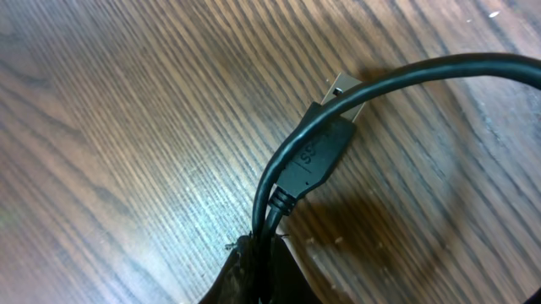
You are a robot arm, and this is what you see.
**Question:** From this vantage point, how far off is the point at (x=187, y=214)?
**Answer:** 124 mm.

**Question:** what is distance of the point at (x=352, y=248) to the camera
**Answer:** 103 mm.

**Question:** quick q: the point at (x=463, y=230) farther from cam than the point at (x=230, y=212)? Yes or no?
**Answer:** No.

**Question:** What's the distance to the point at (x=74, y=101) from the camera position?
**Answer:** 137 mm.

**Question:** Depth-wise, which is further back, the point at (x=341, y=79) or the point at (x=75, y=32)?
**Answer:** The point at (x=75, y=32).

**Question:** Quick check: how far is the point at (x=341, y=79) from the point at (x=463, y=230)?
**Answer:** 65 mm.

